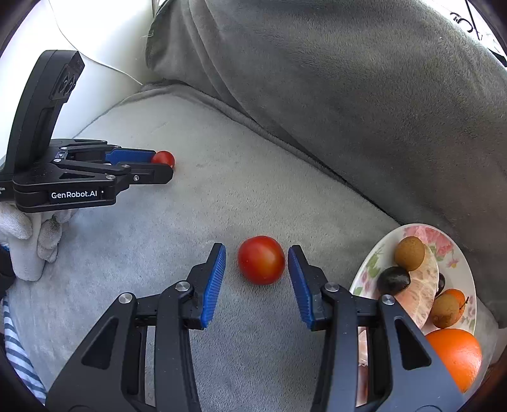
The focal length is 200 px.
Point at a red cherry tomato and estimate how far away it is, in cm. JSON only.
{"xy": [261, 258], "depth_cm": 11.8}
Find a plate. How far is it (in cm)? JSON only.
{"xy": [365, 286], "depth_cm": 10.4}
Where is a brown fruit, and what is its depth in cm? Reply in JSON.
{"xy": [409, 252], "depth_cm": 10.2}
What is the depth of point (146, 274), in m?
0.128
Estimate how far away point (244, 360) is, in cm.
9.7
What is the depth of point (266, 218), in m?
0.161
